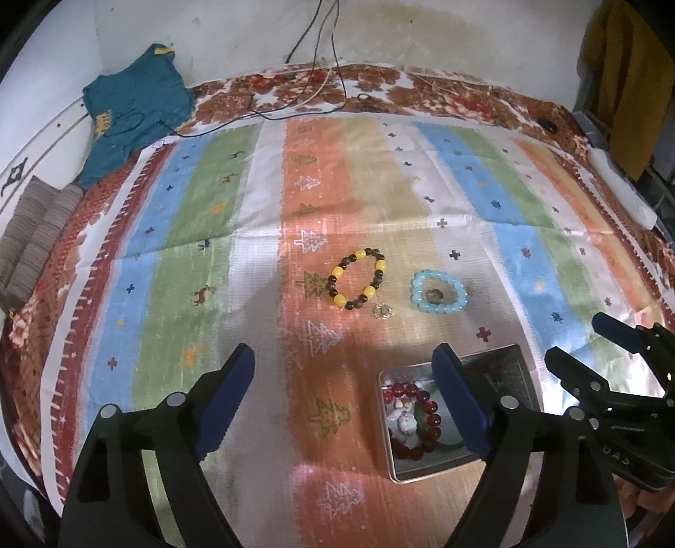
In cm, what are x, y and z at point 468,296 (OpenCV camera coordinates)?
(16.4, 2.7, 30.1)

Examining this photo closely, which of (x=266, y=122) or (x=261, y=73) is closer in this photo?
(x=266, y=122)

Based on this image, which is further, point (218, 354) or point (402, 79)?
point (402, 79)

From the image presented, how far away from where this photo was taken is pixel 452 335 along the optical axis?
0.275 meters

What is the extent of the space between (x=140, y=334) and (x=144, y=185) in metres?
0.363

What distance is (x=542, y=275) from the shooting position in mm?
321

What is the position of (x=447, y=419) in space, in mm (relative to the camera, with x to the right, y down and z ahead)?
(109, 143, 216)

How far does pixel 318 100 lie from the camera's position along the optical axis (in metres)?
0.632

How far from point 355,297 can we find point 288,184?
0.763 feet

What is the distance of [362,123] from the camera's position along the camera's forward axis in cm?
55.7

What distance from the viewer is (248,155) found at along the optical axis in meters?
0.469

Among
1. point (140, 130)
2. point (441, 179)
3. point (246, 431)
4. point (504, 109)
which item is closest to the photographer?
point (246, 431)

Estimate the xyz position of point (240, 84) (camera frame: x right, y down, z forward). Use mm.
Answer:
(-330, -644, 685)

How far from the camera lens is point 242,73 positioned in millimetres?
713

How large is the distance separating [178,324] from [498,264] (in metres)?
0.427

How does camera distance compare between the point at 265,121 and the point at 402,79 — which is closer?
the point at 265,121

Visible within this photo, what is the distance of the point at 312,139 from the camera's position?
1.641 feet

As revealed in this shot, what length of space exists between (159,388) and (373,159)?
493mm

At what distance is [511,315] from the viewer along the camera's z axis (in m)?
0.282

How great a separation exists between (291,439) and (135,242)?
0.383 m

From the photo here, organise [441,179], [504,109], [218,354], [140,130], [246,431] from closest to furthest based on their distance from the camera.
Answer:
[246,431] → [218,354] → [441,179] → [140,130] → [504,109]

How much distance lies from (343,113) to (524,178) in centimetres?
47.4

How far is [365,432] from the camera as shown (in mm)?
213
